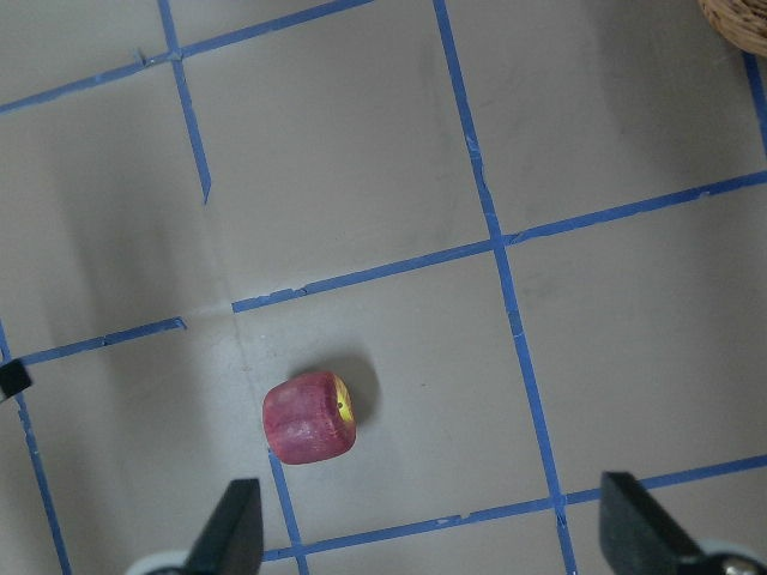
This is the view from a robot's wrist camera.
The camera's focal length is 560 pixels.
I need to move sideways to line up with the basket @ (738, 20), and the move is 23.8 cm right.
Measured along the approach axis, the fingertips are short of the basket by 25.9 cm.
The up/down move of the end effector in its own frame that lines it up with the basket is 22.0 cm up.
